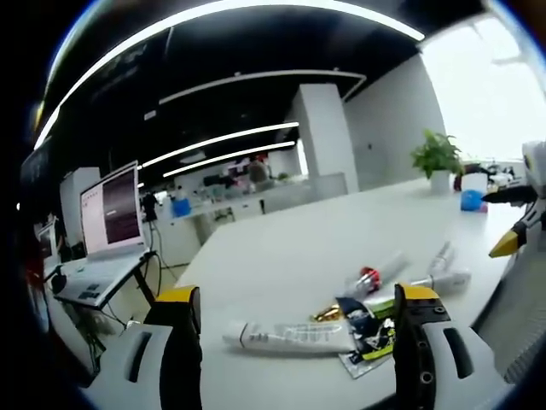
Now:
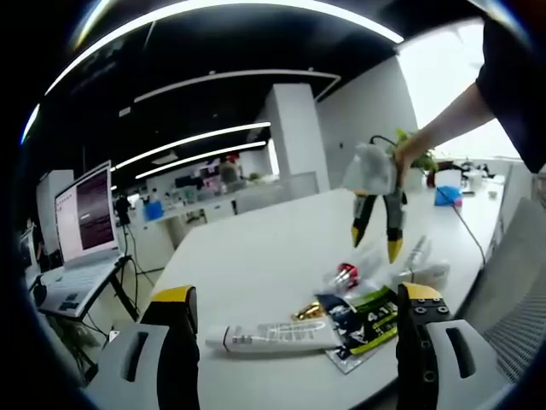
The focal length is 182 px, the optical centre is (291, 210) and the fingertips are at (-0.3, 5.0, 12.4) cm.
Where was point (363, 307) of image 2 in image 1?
[381, 312]
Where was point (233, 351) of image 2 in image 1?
[249, 348]
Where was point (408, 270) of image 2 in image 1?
[429, 277]
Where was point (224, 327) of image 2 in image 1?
[243, 324]
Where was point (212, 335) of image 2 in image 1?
[230, 330]
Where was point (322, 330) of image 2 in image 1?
[337, 333]
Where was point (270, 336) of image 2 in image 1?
[286, 335]
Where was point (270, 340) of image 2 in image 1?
[286, 339]
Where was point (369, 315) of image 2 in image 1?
[386, 321]
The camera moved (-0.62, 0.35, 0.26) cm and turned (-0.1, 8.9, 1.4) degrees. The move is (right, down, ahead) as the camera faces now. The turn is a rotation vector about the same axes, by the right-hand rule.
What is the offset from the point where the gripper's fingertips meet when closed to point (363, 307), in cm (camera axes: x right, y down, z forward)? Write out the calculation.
Match in image 1: (381, 312)
Lens distortion: too large to triangulate
Estimated depth ≈ 23.5 cm
Right of the camera ≈ 11.1 cm
Down from the camera ≈ 14.8 cm
Offset = (right, down, depth) - fingertips = (11.1, 14.8, 23.5) - (-0.3, 5.0, 12.4) = (11.4, 9.8, 11.1) cm
Between the fingers? no
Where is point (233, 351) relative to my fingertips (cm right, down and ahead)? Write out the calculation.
Match in image 1: (249, 348)
Lens distortion: too large to triangulate
Estimated depth ≈ 18.3 cm
Right of the camera ≈ -8.0 cm
Down from the camera ≈ 19.3 cm
Offset = (right, down, depth) - fingertips = (-8.0, 19.3, 18.3) - (-0.3, 5.0, 12.4) = (-7.7, 14.3, 5.9) cm
Between the fingers? no
